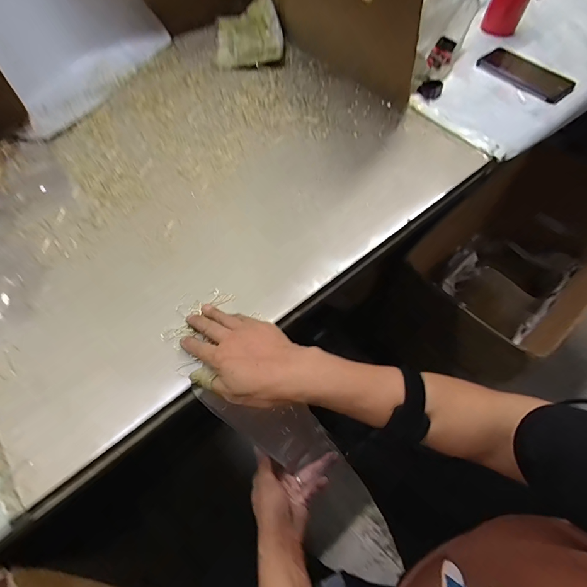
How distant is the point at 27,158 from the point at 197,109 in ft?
0.95

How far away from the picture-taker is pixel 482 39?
2.606 feet

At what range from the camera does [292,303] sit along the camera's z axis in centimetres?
43.8

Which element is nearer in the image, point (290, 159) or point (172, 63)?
point (290, 159)

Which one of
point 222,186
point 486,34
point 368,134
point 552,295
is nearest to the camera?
point 222,186

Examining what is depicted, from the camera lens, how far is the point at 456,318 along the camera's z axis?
74.3 cm

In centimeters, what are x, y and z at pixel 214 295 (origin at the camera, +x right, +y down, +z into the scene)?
(-9.8, 0.3, 44.3)

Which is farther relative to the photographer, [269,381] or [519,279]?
[519,279]

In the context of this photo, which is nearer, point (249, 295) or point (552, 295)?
point (249, 295)

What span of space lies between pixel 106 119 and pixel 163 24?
1.029ft

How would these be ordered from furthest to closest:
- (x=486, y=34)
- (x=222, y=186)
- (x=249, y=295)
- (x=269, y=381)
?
(x=486, y=34) → (x=222, y=186) → (x=249, y=295) → (x=269, y=381)

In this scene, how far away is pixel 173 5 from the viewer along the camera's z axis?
2.490 ft

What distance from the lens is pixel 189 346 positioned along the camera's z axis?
396 mm

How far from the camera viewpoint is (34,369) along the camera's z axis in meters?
0.41

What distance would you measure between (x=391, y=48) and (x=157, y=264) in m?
0.45

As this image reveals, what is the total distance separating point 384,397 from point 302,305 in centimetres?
15.7

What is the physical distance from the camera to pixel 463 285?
1.17 meters

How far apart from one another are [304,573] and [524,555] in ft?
0.76

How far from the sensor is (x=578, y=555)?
237mm

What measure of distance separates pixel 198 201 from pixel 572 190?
1013 mm

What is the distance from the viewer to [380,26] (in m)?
0.49

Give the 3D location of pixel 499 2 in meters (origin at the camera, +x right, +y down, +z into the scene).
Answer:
(0.422, -0.597, 0.732)

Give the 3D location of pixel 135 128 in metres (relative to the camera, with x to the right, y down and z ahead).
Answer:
(-0.275, -0.288, 0.621)
